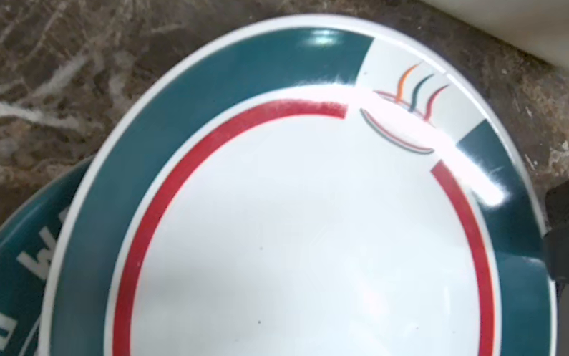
[request] Which one's further back, point (282, 41) or point (77, 243)?
[reply] Point (282, 41), by depth.
[request] Tell me the distance from the camera to point (339, 246). In m, please.
[reply] Point (339, 246) sits about 0.166 meters away.
[request] Which one is less deep in the scene, point (199, 54) or point (12, 332)?
[reply] Should be point (12, 332).
